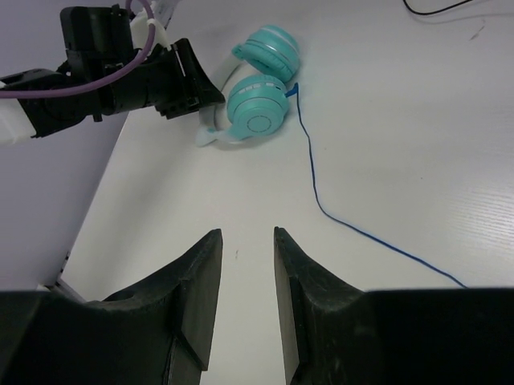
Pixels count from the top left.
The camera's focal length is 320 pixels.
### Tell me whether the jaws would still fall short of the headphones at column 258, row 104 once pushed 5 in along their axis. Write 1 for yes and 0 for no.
1

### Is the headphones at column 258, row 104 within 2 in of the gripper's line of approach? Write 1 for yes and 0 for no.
0

